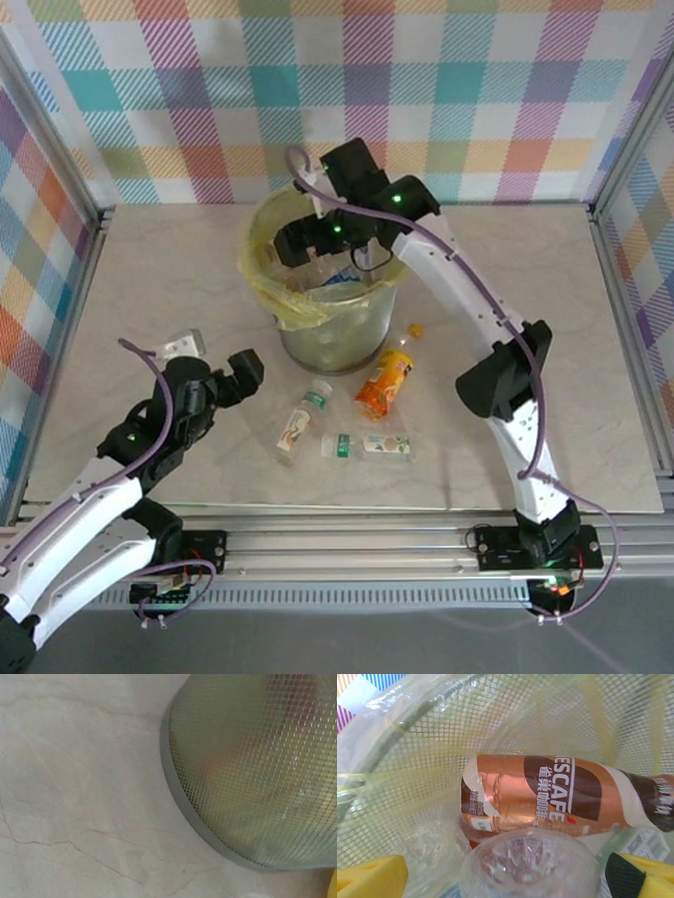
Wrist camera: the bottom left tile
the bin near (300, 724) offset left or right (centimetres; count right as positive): 7.5
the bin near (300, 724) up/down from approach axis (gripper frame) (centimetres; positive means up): 1.2
